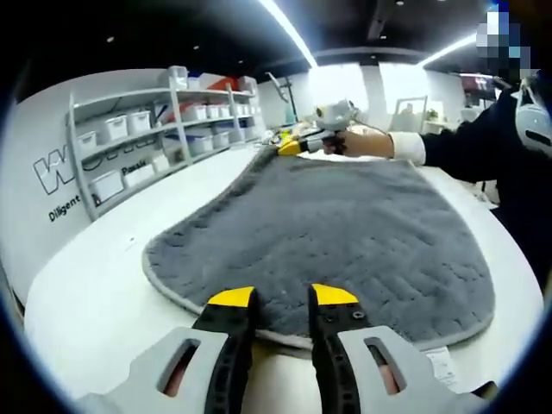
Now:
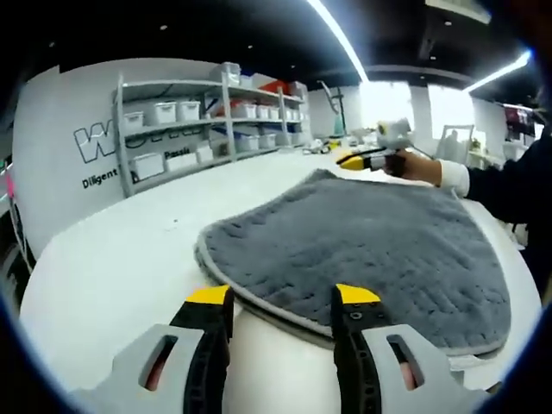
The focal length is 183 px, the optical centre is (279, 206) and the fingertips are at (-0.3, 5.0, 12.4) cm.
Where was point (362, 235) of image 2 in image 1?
[308, 222]
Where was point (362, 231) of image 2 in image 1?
[308, 218]
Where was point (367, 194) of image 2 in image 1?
[315, 176]
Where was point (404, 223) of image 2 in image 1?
[354, 203]
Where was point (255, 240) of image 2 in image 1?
[199, 245]
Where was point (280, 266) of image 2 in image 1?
[219, 271]
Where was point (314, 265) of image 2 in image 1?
[253, 264]
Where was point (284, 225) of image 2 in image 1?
[228, 224]
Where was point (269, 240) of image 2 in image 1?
[216, 245]
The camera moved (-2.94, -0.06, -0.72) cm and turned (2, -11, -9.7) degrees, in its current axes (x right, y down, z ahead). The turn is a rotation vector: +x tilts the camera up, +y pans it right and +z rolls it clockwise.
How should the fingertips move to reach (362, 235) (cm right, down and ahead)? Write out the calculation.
In image 1: (308, 222)
Lens distortion: too large to triangulate
Depth ~ 17.9 cm
Right of the camera ~ 8.9 cm
Down from the camera ~ 3.1 cm
From the fingertips = (right, down, depth) - fingertips = (8.9, 3.1, 17.9) - (-0.3, 5.0, 12.4) = (9.2, -1.9, 5.5) cm
Between the fingers? no
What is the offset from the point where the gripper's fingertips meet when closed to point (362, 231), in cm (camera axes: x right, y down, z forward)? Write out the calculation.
In image 1: (308, 218)
Lens distortion: too large to triangulate
Depth ~ 18.5 cm
Right of the camera ~ 9.1 cm
Down from the camera ~ 2.8 cm
From the fingertips = (right, down, depth) - fingertips = (9.1, 2.8, 18.5) - (-0.3, 5.0, 12.4) = (9.4, -2.2, 6.1) cm
Between the fingers? no
